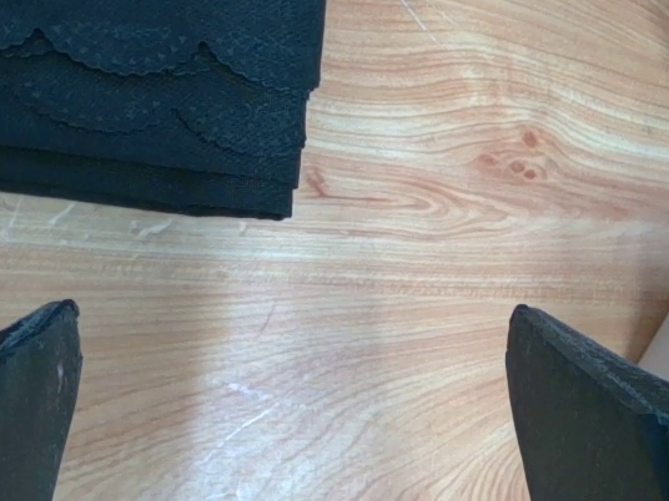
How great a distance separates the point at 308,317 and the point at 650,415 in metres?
0.135

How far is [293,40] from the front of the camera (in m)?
0.205

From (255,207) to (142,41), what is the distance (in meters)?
0.048

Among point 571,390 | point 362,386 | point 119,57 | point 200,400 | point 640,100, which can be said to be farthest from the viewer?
point 640,100

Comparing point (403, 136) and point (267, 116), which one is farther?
point (403, 136)

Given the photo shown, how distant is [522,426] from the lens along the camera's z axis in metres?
0.142

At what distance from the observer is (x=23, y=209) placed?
0.191 m

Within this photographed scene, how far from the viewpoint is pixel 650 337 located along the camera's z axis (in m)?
0.281

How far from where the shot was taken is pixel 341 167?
23.1 centimetres

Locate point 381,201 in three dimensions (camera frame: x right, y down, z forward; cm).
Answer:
(1.3, -1.4, 23.6)

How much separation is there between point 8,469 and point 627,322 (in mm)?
220

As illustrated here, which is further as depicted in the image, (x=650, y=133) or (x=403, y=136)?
(x=650, y=133)

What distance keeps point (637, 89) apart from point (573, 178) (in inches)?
1.78

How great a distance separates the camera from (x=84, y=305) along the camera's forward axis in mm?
196

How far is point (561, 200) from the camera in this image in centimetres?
26.7

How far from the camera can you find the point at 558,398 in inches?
4.87

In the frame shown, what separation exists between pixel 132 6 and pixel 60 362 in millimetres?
96

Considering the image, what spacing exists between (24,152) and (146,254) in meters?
0.040

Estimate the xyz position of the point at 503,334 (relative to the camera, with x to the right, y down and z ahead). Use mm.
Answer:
(52, 26, 253)

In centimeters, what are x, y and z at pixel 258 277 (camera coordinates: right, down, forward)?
(-2.1, 0.7, 21.8)

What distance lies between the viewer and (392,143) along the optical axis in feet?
0.785

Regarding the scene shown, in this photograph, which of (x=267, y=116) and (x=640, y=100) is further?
(x=640, y=100)

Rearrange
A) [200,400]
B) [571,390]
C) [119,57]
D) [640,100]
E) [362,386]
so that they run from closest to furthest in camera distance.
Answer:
[571,390] < [119,57] < [200,400] < [362,386] < [640,100]
